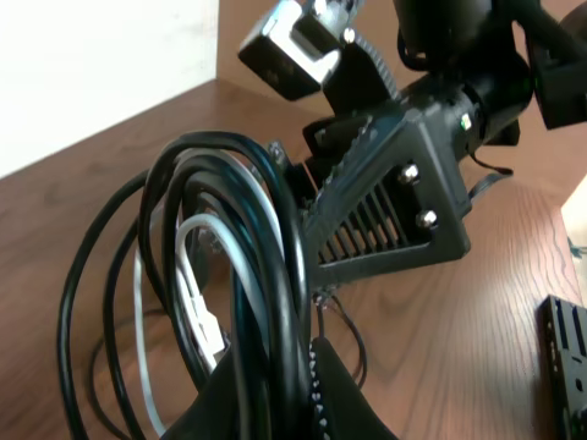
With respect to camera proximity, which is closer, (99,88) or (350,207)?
(350,207)

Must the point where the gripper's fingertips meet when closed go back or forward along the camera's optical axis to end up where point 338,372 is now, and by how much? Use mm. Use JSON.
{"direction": "back", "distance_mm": 21}

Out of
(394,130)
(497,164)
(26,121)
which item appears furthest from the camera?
(497,164)

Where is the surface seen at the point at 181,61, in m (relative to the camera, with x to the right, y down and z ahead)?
(-0.235, -0.331, 0.822)

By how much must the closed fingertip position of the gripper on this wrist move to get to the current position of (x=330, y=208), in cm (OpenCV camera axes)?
(1.8, -3.8, 6.1)

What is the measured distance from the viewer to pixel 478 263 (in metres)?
0.598

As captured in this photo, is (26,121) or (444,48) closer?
(444,48)

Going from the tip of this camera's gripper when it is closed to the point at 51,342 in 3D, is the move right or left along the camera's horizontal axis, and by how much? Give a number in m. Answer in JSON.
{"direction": "left", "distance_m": 0.229}

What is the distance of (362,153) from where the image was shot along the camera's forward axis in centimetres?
15.9

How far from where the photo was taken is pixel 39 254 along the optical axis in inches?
17.73

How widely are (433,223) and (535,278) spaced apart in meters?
0.538

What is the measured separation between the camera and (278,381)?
0.250ft

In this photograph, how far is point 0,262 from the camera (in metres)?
0.431

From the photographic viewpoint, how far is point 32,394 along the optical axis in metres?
0.334

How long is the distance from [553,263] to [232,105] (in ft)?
2.208

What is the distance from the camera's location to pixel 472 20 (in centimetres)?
20.9

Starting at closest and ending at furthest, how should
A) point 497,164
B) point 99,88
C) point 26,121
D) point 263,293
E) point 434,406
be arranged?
point 263,293
point 434,406
point 26,121
point 99,88
point 497,164

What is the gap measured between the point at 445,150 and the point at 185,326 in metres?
0.120

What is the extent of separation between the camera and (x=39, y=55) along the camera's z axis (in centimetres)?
52.5

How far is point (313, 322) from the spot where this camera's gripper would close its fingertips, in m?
0.369

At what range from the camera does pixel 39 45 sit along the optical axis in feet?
1.706

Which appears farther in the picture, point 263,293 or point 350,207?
point 350,207

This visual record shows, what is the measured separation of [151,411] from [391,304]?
30.1 cm

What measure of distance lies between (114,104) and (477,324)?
667 mm

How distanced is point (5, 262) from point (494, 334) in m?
0.583

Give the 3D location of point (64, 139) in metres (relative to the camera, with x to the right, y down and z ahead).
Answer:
(-0.364, -0.127, 0.615)

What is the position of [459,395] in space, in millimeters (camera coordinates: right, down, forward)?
(173, 184, 418)
